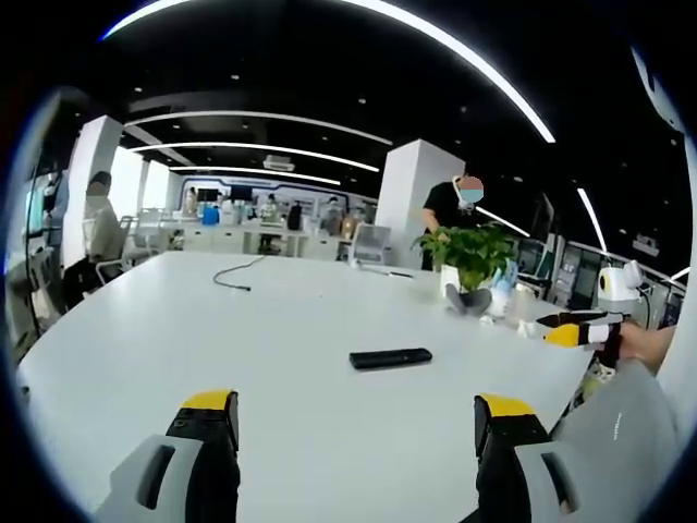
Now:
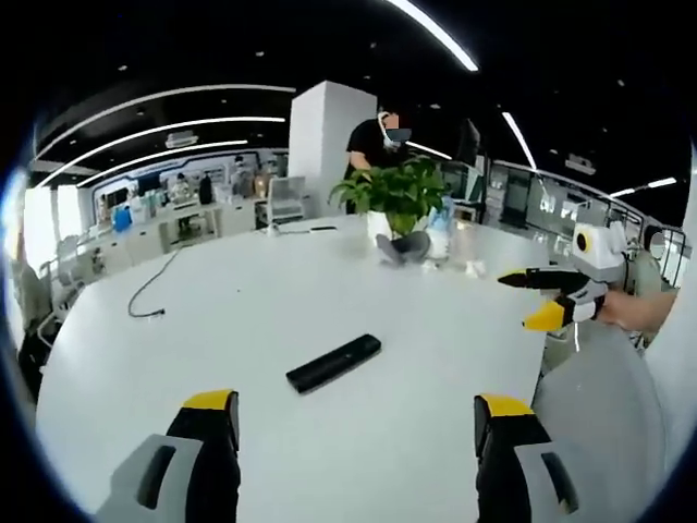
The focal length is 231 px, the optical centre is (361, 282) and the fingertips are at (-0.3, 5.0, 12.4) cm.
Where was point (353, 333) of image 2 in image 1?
[411, 346]
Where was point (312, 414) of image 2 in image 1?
[362, 391]
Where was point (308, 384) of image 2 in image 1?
[366, 365]
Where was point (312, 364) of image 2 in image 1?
[372, 353]
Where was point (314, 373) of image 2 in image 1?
[372, 360]
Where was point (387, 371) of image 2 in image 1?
[432, 376]
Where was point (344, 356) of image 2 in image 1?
[400, 356]
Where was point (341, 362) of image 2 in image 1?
[397, 359]
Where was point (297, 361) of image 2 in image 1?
[360, 349]
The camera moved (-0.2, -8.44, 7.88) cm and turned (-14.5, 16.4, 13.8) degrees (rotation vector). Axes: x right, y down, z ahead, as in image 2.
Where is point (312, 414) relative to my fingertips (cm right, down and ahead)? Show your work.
Match in image 1: (362, 391)
Lens distortion: too large to triangulate
Depth ~ 23.9 cm
Right of the camera ~ -5.9 cm
Down from the camera ~ 15.8 cm
From the fingertips = (right, down, depth) - fingertips = (-5.9, 15.8, 23.9) - (-0.3, 5.0, 12.4) = (-5.6, 10.8, 11.5) cm
Between the fingers? no
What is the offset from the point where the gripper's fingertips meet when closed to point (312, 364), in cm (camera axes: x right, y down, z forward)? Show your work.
Match in image 1: (372, 353)
Lens distortion: small
Without the rotation = (372, 353) rotated by (14.5, -16.4, -13.8) degrees = (316, 297)
Parallax in y = 297 - 364 = -67 px
Pixels from centre = 297 - 282 = 15 px
Depth = (focal length * move down - pixels from centre * move ahead) / parallax = (231 * (-8.44) - 15 * 7.88) / (-67) = (-1949.64 - 118.2) / (-67) = -2067.84 / (-67) = 30.9 cm
Right of the camera ~ -7.0 cm
Down from the camera ~ 11.7 cm
From the fingertips = (right, down, depth) - fingertips = (-7.0, 11.7, 30.9) - (-0.3, 5.0, 12.4) = (-6.7, 6.7, 18.5) cm
Between the fingers? no
